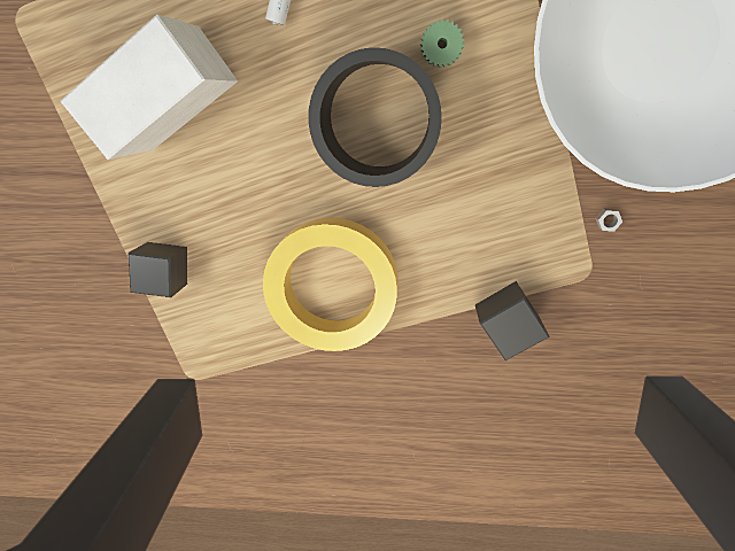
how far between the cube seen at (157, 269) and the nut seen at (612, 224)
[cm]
36.6cm
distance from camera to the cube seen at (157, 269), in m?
0.429m
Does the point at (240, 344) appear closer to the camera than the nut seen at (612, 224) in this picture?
no
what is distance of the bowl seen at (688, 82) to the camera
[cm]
37.4cm
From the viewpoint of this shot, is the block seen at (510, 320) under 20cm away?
no
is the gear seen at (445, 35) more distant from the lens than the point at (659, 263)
no
